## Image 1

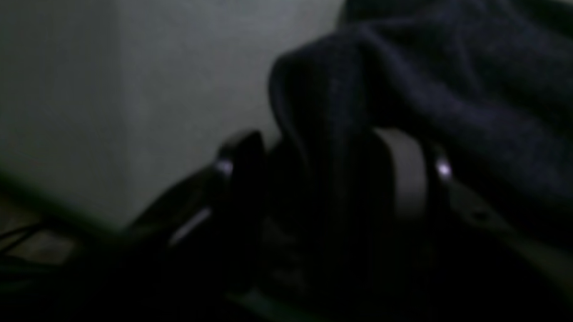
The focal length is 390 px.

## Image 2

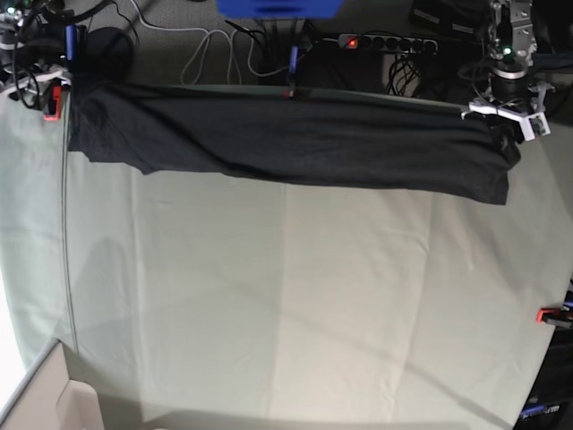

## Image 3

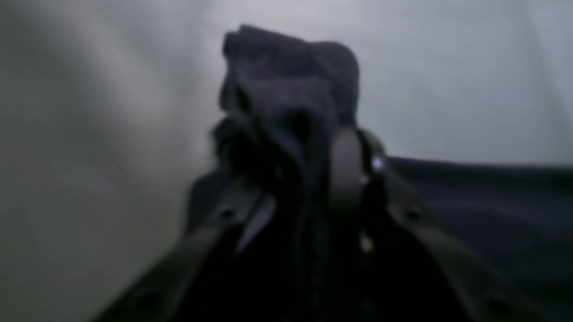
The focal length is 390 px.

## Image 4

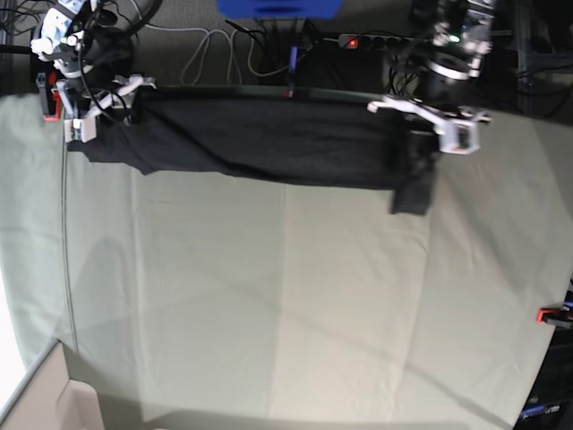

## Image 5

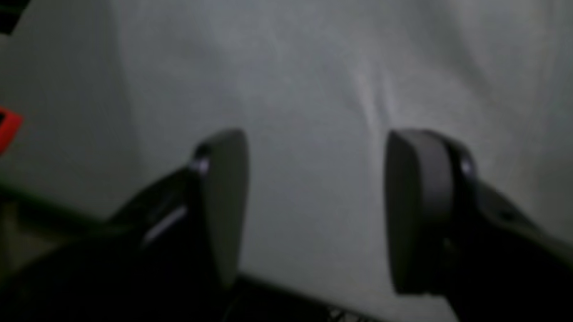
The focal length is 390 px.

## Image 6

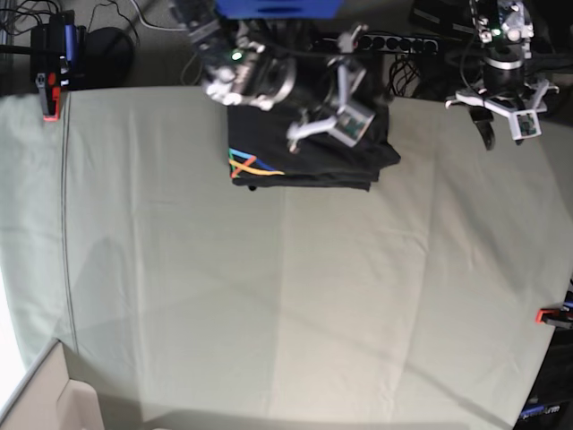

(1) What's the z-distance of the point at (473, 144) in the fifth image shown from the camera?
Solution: 18.4cm
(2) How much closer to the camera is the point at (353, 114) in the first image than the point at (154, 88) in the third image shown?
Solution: 12.2cm
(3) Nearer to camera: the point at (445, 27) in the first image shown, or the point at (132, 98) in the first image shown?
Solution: the point at (445, 27) in the first image shown
